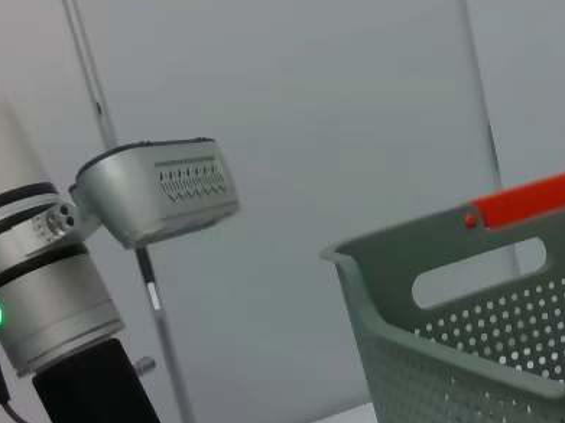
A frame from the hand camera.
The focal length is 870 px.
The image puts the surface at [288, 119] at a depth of 32 inches.
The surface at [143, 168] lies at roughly 19 inches from the camera.
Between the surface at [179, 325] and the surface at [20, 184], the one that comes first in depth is the surface at [20, 184].
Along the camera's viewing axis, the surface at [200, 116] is 31 inches out.
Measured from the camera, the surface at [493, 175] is 34 inches away.
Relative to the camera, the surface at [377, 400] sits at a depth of 21 inches.
